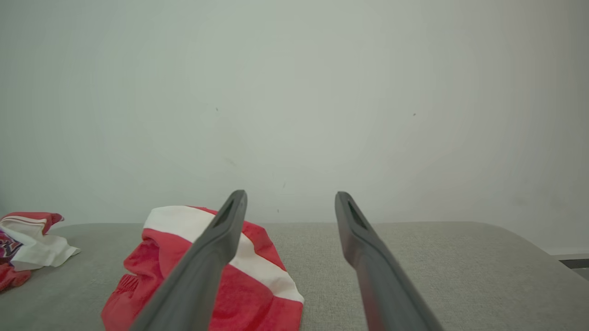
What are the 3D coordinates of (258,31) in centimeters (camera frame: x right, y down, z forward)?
(-9.8, -42.3, 62.7)

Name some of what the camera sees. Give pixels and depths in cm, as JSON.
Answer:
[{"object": "garment", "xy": [242, 296], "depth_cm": 22.2}]

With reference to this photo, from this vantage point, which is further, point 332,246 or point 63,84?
point 63,84

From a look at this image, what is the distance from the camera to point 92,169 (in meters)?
0.786

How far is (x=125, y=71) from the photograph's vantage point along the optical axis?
26.90 inches

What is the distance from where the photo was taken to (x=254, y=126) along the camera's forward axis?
0.694 metres

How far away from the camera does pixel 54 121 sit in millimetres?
747

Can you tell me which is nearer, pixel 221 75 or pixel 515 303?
pixel 515 303

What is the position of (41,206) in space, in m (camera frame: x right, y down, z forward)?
(-1.002, 0.095, 0.858)

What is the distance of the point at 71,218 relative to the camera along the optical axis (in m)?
0.859

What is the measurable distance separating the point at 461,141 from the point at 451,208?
8.06 inches

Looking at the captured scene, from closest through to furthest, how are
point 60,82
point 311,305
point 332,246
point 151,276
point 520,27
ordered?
point 151,276
point 311,305
point 332,246
point 520,27
point 60,82

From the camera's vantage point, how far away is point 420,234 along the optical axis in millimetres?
413

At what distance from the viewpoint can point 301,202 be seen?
29.19 inches

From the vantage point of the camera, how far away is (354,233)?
0.281ft

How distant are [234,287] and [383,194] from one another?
59.6 cm

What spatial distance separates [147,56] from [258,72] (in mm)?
339

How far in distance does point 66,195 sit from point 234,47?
83.5cm
